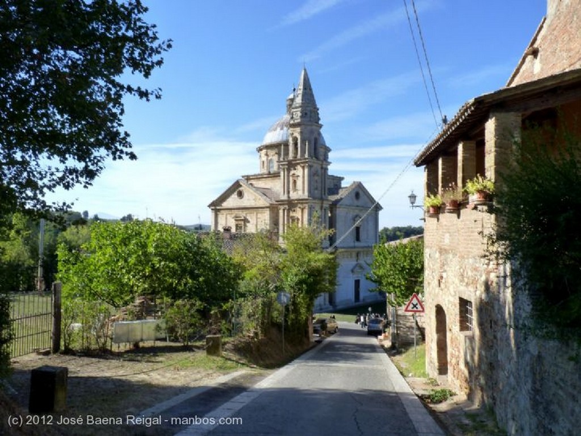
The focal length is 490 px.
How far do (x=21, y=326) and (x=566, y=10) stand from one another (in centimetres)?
1429

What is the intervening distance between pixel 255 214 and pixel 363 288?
46.3 feet

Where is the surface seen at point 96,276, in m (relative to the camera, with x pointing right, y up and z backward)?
(-6.71, -2.02, -16.84)

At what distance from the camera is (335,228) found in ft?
161

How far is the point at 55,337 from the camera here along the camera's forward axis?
37.5ft

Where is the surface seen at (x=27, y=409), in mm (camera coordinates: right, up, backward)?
(-3772, -2742, -6992)

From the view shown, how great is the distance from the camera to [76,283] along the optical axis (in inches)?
663

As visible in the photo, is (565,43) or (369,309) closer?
(565,43)

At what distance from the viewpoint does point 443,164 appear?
11.9 meters

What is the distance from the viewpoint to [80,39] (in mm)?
7105

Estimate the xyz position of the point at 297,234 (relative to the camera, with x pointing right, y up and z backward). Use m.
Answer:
(0.36, -0.85, -25.08)

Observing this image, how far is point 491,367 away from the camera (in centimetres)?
783

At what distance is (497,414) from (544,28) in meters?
9.46

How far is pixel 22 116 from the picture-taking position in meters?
7.00

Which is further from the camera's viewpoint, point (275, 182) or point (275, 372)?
point (275, 182)

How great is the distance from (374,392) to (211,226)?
4501cm

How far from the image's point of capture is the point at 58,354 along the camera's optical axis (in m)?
11.5

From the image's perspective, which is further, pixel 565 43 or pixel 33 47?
pixel 565 43

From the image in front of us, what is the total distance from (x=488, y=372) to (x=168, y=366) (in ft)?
22.5

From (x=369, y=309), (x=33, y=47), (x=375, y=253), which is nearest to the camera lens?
(x=33, y=47)

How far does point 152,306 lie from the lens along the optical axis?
49.6 feet

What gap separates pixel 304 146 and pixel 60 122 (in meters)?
39.1

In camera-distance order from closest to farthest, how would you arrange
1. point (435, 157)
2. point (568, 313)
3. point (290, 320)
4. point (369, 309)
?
1. point (568, 313)
2. point (435, 157)
3. point (290, 320)
4. point (369, 309)
